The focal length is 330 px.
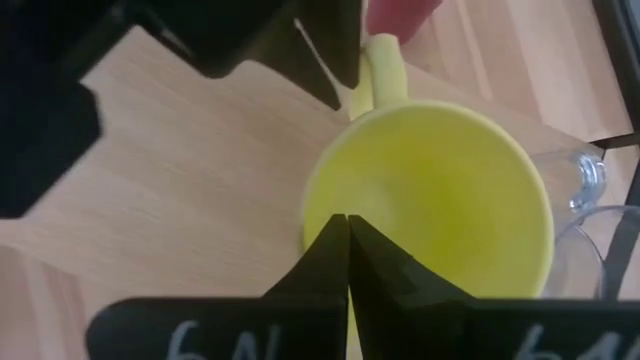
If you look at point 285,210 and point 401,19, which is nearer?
point 285,210

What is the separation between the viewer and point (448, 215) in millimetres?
144

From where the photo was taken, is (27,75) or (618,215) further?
(618,215)

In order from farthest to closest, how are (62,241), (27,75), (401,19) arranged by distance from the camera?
(401,19) → (62,241) → (27,75)

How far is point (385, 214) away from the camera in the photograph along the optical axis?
6.00 inches

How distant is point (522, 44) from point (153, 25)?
1.373ft

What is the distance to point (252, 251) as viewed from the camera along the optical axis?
19.3 centimetres

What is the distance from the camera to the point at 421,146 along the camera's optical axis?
13.1cm

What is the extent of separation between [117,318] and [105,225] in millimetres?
186

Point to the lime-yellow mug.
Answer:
(430, 209)

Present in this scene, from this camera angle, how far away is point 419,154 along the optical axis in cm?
13.4

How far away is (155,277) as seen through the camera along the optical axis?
0.189 metres

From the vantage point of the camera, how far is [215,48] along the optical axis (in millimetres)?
78

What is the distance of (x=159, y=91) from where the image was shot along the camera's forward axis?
0.196 metres

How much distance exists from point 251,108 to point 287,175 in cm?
4.7

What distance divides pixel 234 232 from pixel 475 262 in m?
0.130

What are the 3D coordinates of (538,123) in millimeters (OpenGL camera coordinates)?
(145, 37, -213)

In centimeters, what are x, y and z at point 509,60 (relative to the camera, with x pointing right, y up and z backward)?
(21.8, 13.6, -36.9)
